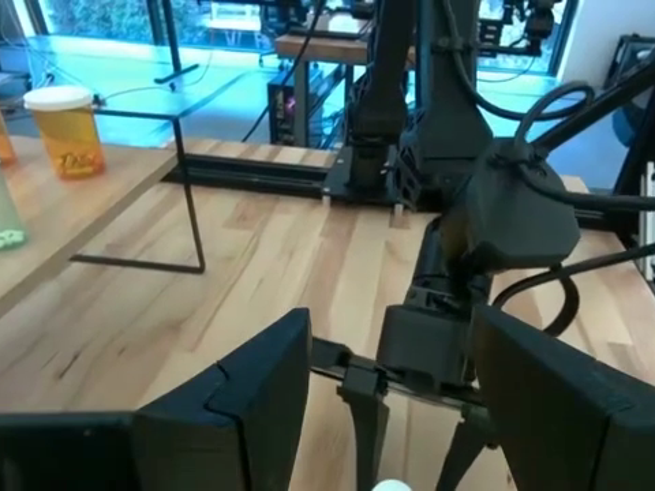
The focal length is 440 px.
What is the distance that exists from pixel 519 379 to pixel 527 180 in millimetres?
189

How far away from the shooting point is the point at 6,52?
3886 mm

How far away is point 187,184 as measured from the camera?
1.531 ft

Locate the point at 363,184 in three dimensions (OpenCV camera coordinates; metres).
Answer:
(0.055, -0.090, 0.659)

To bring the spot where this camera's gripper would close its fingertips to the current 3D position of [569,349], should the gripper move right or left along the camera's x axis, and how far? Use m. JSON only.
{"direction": "right", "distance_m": 0.028}

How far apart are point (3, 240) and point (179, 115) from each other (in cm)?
333.0

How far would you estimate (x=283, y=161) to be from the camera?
79.1 cm

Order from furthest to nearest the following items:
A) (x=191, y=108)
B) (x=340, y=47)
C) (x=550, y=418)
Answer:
1. (x=191, y=108)
2. (x=340, y=47)
3. (x=550, y=418)

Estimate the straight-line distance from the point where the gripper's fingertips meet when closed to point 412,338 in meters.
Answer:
0.131

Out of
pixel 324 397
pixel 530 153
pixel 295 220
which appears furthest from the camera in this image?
pixel 295 220

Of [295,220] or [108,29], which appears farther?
[108,29]

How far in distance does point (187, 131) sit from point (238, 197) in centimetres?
264.6

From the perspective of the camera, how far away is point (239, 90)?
3883 mm

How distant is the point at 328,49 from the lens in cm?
177.5

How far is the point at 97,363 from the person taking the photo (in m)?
0.405

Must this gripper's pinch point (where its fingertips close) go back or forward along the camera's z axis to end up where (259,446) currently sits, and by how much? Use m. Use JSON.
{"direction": "back", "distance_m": 0.041}

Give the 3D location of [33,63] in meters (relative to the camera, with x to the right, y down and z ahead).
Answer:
(-2.522, -1.566, 3.908)

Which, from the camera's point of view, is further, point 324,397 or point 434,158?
point 324,397

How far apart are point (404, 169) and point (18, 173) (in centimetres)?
32.5

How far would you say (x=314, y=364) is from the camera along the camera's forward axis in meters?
0.299

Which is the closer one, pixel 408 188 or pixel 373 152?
pixel 408 188

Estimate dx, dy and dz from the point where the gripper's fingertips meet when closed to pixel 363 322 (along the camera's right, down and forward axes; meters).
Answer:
(0.022, 0.059, 0.345)

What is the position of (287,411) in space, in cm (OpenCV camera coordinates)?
(-0.7, 3.1, 8.2)

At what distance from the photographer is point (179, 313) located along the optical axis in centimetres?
46.1

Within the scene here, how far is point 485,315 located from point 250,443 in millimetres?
59

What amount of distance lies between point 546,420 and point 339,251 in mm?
490

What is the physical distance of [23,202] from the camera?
347mm
